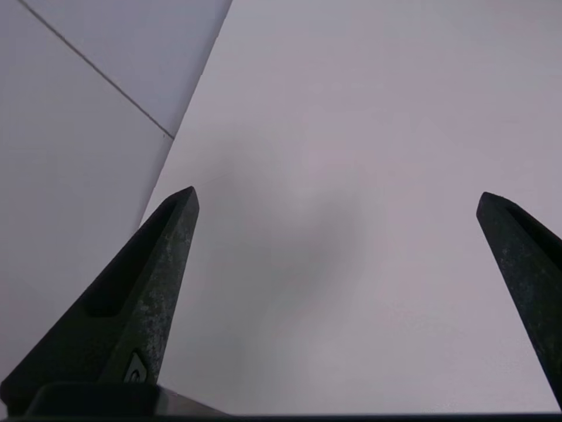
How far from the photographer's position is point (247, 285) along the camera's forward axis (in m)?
0.283

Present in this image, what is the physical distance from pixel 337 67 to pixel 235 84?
0.306ft

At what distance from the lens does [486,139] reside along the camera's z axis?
0.269 meters

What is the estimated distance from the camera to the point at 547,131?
0.850 ft

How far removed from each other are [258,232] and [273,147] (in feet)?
0.241

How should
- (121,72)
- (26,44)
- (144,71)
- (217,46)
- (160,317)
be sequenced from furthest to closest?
1. (217,46)
2. (144,71)
3. (121,72)
4. (26,44)
5. (160,317)

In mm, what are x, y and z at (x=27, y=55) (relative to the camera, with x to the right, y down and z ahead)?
(-141, -87, 220)

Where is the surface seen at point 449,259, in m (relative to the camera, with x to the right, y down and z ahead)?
(0.115, 0.033, 0.250)

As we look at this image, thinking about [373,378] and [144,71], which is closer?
[373,378]

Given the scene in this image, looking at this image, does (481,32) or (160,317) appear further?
(481,32)

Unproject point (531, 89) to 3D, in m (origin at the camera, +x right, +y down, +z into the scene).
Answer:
(0.190, -0.092, 0.272)

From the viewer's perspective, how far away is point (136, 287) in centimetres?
8.2

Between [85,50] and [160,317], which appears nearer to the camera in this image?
[160,317]

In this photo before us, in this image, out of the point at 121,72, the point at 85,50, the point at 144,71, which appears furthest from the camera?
the point at 144,71

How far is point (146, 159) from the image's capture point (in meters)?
0.324

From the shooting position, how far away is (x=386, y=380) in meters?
0.237

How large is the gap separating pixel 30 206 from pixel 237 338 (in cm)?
15.6

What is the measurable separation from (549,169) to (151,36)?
311mm

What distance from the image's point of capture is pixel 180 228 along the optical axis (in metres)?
0.108

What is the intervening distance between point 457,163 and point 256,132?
0.537ft

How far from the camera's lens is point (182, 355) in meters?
0.279

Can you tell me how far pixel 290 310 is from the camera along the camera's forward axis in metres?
0.268

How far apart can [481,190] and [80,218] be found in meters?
0.283
